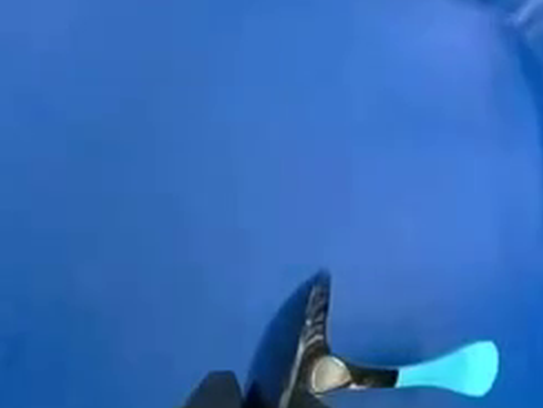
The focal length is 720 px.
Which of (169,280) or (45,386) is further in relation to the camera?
(169,280)

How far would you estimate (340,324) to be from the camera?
25.5cm

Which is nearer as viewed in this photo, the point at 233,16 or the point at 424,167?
the point at 233,16

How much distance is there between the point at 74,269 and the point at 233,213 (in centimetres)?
5.8

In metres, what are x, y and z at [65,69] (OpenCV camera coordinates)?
(-0.062, -0.040, 0.214)

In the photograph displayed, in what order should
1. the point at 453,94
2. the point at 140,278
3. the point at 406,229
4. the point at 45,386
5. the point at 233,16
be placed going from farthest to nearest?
the point at 453,94, the point at 406,229, the point at 233,16, the point at 140,278, the point at 45,386

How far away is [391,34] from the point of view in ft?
0.948

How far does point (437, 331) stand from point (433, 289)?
0.016m

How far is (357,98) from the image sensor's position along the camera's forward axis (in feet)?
0.904

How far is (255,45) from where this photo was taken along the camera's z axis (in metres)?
0.254

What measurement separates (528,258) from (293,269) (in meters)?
0.119

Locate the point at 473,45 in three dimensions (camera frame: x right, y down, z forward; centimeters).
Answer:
(8.1, -6.4, 31.3)

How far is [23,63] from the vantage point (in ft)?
0.678

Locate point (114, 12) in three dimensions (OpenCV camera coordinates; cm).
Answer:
(-4.9, -5.9, 22.6)

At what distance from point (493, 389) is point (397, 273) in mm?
66

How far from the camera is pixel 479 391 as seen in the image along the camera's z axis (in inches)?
11.28

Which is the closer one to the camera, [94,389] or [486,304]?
[94,389]

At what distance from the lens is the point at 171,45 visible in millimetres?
235

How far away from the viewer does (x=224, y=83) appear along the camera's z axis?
0.244 metres

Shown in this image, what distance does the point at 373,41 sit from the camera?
284 mm

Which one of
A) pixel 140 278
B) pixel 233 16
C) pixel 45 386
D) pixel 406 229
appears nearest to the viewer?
pixel 45 386

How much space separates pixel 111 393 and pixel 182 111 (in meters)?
0.092
